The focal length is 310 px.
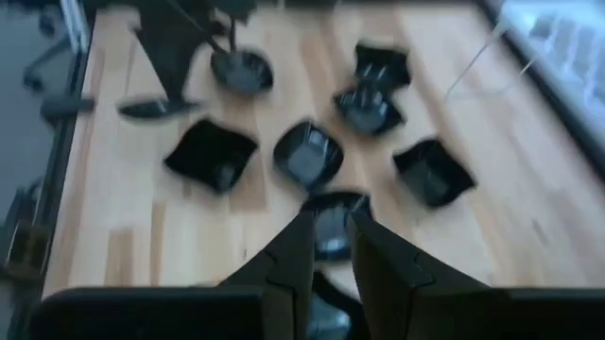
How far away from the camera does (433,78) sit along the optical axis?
1.649ft

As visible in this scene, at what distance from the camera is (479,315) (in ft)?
0.132

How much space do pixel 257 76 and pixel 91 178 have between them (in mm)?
248

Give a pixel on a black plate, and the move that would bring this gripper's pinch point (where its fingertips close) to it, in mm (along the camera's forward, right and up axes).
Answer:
(331, 227), offset (227, 21, -42)

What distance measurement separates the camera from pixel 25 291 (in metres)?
0.295

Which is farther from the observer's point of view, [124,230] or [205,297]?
[124,230]

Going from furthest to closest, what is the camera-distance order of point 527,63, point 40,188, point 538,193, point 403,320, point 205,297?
point 527,63, point 538,193, point 40,188, point 403,320, point 205,297

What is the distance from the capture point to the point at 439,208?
14.54 inches

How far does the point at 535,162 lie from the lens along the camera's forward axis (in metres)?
0.440

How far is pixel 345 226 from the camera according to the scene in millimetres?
339

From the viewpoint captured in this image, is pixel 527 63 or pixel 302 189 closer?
pixel 302 189

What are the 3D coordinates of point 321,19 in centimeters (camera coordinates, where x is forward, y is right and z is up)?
(54.6, 3.5, 27.5)

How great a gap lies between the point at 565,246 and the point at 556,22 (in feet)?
0.917

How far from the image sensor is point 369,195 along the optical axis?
1.160 feet

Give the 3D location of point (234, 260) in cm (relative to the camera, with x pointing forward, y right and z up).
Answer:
(33.2, -7.3, -9.6)

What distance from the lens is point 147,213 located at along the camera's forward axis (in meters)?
0.345

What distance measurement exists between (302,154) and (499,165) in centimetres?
28.6

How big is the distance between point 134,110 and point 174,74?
0.058 m
